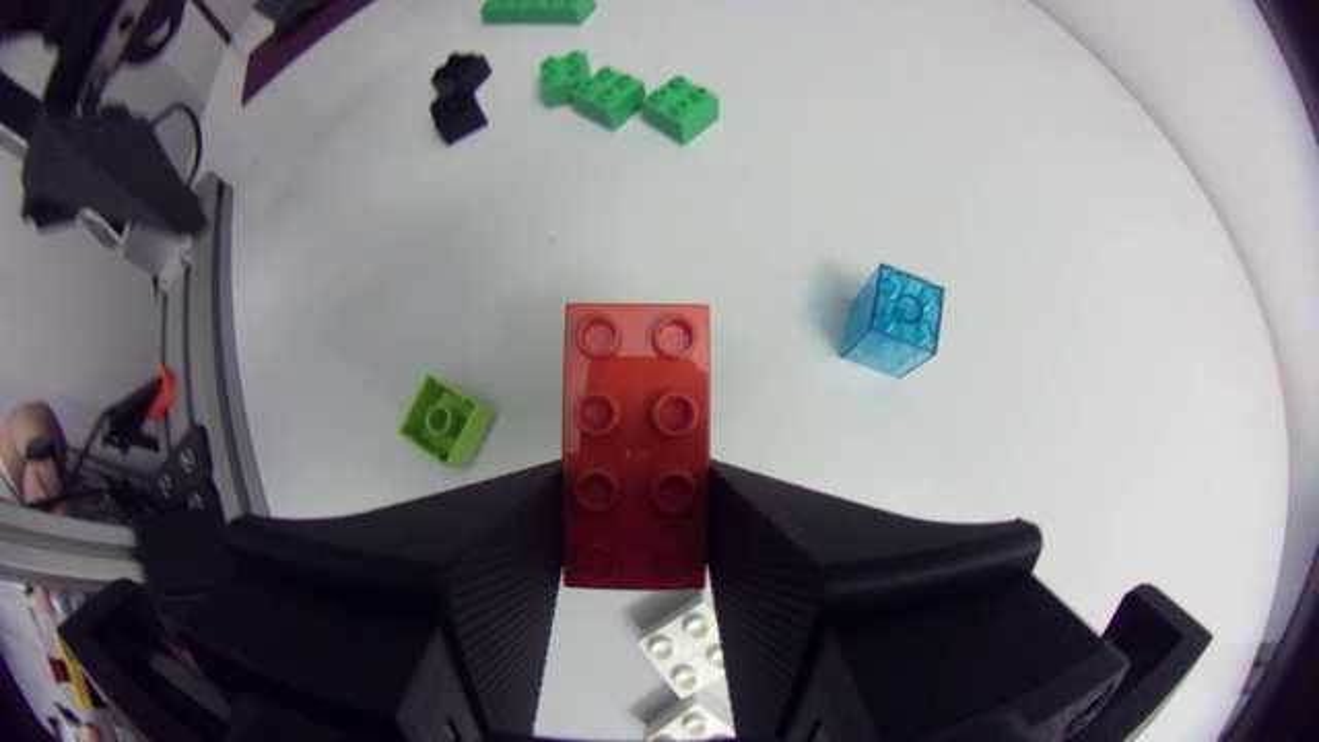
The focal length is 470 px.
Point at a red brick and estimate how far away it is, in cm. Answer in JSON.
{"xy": [637, 446], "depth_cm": 9.6}
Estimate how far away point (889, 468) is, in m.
0.181
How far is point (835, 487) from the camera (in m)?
0.182
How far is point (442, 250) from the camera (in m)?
0.243
